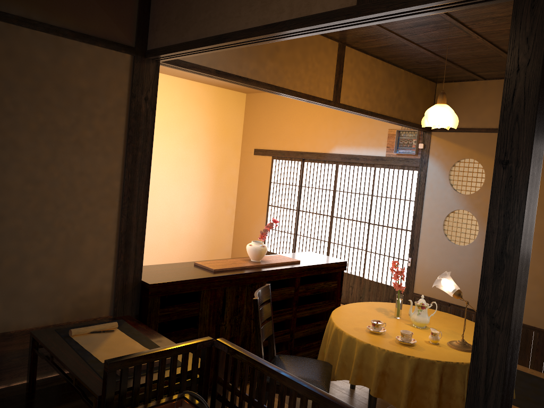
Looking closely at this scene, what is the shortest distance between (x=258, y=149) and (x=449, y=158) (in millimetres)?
3359

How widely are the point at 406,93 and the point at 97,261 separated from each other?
3813 millimetres

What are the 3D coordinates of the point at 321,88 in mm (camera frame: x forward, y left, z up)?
(4285, -452, 922)

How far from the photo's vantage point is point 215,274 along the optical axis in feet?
11.7

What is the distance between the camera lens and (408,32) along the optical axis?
12.8ft

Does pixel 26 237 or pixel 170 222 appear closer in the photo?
pixel 26 237

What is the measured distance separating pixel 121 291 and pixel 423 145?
4.11 meters

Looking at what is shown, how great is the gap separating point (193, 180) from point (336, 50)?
13.0ft

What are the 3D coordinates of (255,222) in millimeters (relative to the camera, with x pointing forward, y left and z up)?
(7976, 274, -550)

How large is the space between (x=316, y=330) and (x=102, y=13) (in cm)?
322

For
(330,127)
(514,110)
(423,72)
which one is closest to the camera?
(514,110)

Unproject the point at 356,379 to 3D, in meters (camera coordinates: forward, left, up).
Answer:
(3.20, -0.57, -1.28)

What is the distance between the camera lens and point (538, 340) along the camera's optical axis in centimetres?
485

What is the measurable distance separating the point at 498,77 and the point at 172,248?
519cm

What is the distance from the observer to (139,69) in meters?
3.03

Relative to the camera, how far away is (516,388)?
437cm

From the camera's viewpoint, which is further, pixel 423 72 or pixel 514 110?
pixel 423 72

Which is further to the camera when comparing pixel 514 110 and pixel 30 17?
pixel 30 17

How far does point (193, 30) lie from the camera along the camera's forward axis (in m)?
2.68

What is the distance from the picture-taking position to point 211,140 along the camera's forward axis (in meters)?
7.85

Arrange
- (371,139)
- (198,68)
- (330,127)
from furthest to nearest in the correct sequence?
(330,127)
(371,139)
(198,68)

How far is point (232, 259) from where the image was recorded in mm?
4083

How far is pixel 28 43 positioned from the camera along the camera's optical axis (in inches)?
101
